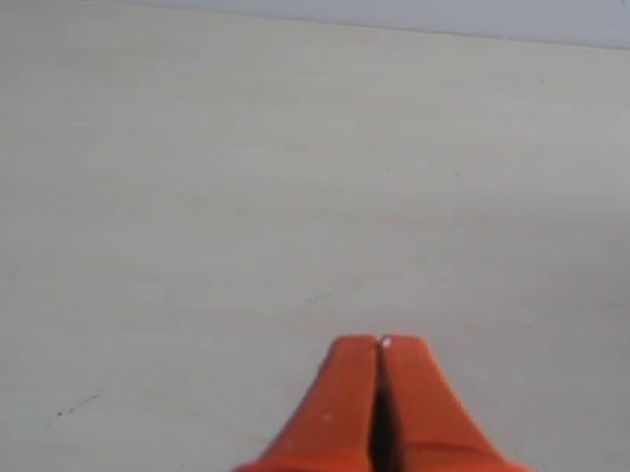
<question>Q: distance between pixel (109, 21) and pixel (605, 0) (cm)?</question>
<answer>42.4 cm</answer>
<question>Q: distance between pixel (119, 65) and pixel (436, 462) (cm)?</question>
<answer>53.7 cm</answer>
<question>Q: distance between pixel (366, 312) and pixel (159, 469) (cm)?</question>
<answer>12.4 cm</answer>
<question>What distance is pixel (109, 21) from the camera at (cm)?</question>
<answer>63.0 cm</answer>
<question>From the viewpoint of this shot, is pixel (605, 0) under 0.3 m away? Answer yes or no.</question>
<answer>No</answer>
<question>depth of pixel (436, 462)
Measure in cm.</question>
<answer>8.1 cm</answer>
